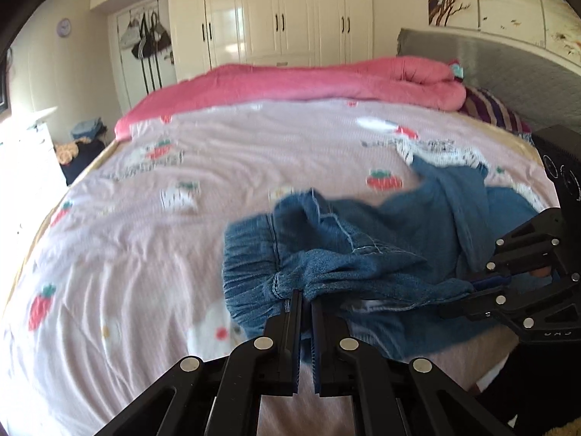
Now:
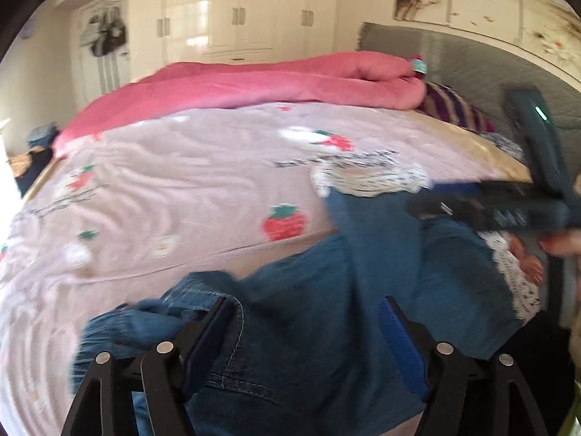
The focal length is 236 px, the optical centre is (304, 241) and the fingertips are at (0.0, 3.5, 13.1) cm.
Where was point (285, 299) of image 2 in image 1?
[413, 216]
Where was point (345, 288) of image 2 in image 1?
[448, 212]
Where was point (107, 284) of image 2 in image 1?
[221, 221]
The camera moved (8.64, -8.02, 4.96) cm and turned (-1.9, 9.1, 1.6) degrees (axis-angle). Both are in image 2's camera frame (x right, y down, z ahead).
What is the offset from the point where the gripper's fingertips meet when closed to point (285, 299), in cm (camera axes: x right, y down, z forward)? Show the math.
Match in image 1: (413, 216)
Lens distortion: small
Corrected for the turn = (413, 216) rotated by (1.9, -9.1, -1.6) degrees = (370, 207)
Disparity in y = 207 - 299 = -92 px
Pixels from centre = 207 - 241 = -34 px
Depth = (focal length * move down - pixels from centre * move ahead) / disparity = (236 * (-8.02) - (-34) * 4.96) / (-92) = (-1892.72 - (-168.64)) / (-92) = -1724.08 / (-92) = 18.7 cm
Right of the camera = (x - centre x) * depth / focal length = (285 - 304) * 18.7 / 236 = -1.5 cm
Down from the camera = (y - centre y) * depth / focal length = (299 - 241) * 18.7 / 236 = 4.6 cm
Offset = (right, down, depth) - fingertips = (-1.5, 4.6, 18.7) - (0.0, 3.5, 13.1) = (-1.5, 1.1, 5.6) cm
Between the fingers? no
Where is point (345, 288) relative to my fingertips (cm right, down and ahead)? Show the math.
Match in image 1: (448, 212)
Lens distortion: too large to triangulate
Depth by eye ~ 19.4 cm
Right of the camera = (x - centre x) * depth / focal length = (345 - 304) * 19.4 / 236 = 3.4 cm
Down from the camera = (y - centre y) * depth / focal length = (288 - 241) * 19.4 / 236 = 3.9 cm
Offset = (right, down, depth) - fingertips = (3.4, 3.9, 19.4) - (0.0, 3.5, 13.1) = (3.4, 0.4, 6.3) cm
Between the fingers? no
